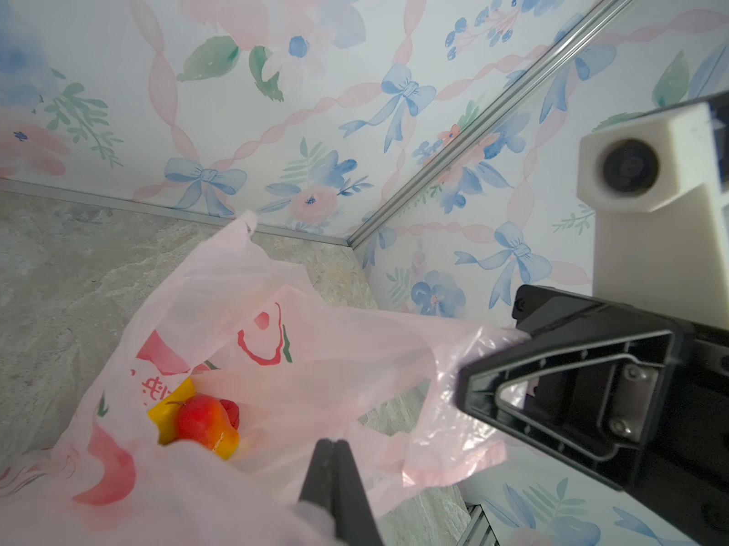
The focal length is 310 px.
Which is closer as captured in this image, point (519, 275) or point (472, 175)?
point (519, 275)

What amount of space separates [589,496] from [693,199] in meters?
0.749

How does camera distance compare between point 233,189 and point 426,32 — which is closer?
point 426,32

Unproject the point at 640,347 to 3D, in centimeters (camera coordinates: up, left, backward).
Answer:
(-2.6, -10.3, -12.5)

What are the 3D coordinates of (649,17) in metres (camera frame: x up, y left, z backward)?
(0.436, -0.515, -0.617)

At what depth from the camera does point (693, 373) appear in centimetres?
12.6

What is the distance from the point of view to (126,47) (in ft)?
1.116

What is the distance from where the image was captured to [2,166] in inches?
14.26

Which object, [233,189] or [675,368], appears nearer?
[675,368]

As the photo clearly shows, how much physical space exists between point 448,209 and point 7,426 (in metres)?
0.856

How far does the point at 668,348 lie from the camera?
11.8cm

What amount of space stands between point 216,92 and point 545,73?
2.185ft

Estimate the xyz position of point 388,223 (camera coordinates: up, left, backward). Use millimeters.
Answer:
(140, -66, -939)

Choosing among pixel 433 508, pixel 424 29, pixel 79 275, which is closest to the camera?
pixel 79 275

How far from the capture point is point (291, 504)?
2.59 inches

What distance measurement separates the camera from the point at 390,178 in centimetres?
80.7

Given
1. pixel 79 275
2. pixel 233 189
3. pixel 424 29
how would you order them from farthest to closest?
pixel 233 189, pixel 424 29, pixel 79 275

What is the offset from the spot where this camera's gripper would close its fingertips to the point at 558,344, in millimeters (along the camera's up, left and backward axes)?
(27, -81, -27)

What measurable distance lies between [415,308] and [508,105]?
1.662 feet

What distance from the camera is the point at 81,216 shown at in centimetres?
40.9

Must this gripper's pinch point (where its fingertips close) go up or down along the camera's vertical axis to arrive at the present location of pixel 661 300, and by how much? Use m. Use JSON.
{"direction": "up", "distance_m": 0.041}

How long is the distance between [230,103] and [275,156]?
0.133m

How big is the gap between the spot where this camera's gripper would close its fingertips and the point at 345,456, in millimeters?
13

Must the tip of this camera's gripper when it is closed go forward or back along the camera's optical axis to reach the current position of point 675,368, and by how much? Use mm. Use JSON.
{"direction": "forward", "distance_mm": 28}

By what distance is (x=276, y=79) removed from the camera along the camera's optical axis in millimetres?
462

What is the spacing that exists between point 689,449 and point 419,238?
77.0cm

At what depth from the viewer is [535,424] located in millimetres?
122
